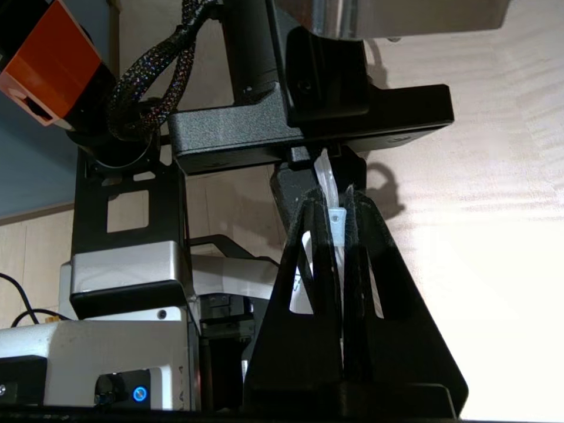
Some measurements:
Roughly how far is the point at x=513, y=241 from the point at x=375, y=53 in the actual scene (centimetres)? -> roughly 19.4cm
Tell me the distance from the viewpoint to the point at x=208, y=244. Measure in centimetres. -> roughly 91.2cm
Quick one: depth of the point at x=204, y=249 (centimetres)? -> roughly 91.0cm
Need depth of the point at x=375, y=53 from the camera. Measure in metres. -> roughly 0.328m
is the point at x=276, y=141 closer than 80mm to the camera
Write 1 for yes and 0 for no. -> 0
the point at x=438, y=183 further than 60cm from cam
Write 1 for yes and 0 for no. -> 0
